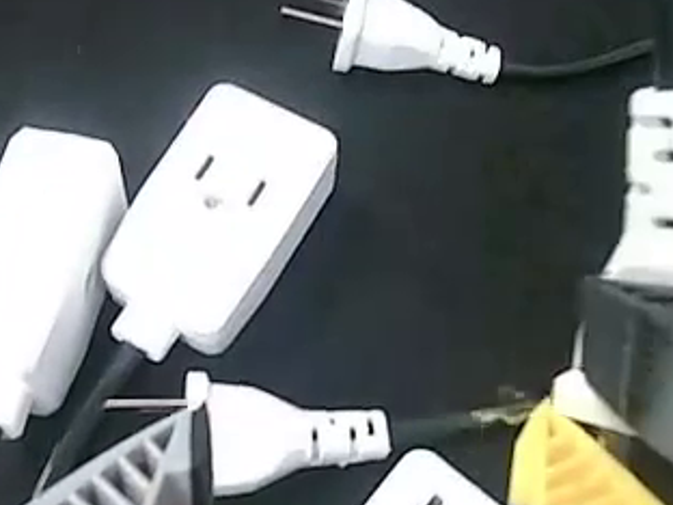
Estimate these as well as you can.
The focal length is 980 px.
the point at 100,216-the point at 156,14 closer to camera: the point at 100,216
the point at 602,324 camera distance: 13 centimeters
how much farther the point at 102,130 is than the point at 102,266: 3 centimeters
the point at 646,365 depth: 11 centimeters
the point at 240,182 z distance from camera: 20 centimeters
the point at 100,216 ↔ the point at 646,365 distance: 11 centimeters
